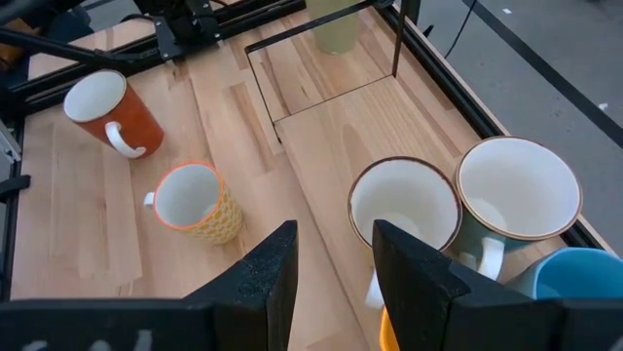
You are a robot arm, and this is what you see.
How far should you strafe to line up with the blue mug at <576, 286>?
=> Right: 23.8cm
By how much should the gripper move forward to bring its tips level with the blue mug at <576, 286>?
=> 14.1cm
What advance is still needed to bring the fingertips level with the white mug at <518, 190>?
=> 14.7cm
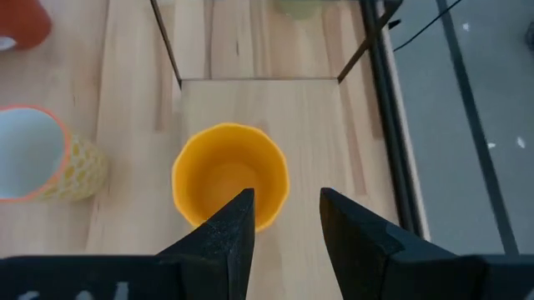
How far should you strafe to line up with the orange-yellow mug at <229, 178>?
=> Left: 4.9cm
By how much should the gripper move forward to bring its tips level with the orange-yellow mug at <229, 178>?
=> 17.4cm
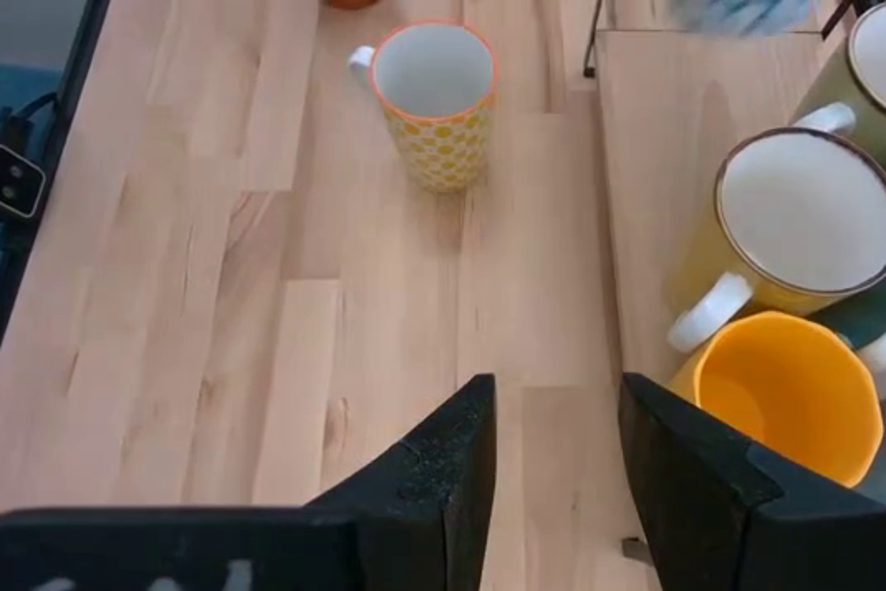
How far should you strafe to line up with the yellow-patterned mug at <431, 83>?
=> Left: 7.2cm
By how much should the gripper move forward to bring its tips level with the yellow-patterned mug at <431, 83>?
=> 33.6cm
